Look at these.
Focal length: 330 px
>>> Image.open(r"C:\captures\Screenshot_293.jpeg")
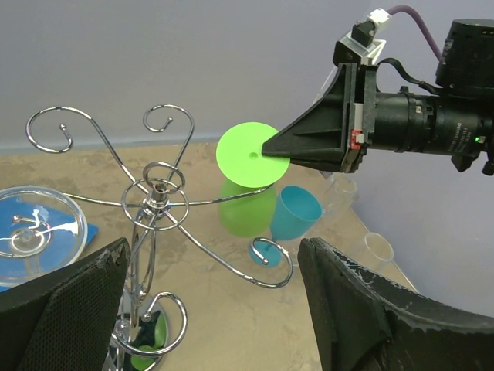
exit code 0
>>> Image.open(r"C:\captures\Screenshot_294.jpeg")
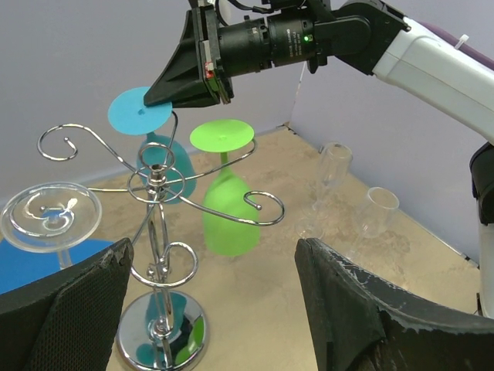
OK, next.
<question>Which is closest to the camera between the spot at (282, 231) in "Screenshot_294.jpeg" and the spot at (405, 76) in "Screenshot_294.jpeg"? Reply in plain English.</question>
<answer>The spot at (405, 76) in "Screenshot_294.jpeg" is closer.</answer>
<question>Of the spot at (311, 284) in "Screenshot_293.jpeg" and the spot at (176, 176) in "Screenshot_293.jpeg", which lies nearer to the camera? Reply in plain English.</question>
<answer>The spot at (311, 284) in "Screenshot_293.jpeg" is the nearer one.</answer>
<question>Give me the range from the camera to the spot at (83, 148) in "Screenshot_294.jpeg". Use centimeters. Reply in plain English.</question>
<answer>Maybe 74.3 cm.</answer>
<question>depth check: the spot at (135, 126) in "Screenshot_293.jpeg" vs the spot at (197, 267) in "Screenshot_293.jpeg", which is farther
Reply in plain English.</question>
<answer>That would be the spot at (135, 126) in "Screenshot_293.jpeg".</answer>
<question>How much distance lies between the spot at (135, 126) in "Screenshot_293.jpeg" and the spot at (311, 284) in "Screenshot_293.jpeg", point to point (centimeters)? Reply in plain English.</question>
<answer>About 72.7 cm.</answer>
